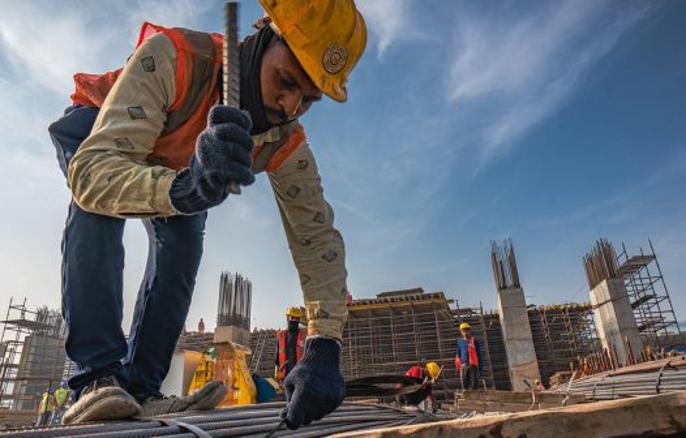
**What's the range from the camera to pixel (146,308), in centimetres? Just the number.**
175.4

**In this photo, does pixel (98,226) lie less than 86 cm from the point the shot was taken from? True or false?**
false

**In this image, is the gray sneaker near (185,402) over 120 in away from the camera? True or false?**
false

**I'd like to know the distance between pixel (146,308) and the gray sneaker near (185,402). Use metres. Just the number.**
0.331

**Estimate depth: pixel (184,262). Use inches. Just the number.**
70.4

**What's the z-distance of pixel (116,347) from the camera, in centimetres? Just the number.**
157.3

